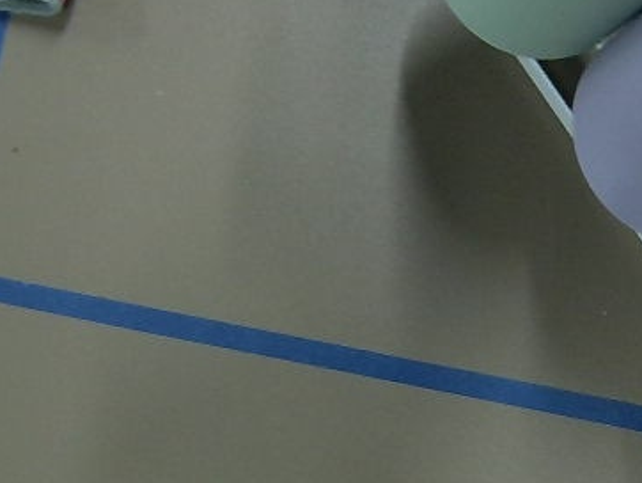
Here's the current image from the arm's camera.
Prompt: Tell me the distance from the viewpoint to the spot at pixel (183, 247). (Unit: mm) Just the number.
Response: 335

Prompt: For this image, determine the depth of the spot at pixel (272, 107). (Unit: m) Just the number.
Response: 0.337

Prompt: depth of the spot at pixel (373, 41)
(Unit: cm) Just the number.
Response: 33.5

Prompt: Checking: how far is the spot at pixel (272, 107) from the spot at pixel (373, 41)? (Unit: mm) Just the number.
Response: 49

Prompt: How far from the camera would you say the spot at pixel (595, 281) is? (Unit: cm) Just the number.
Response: 31.5

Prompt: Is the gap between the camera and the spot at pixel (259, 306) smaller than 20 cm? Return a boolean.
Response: False

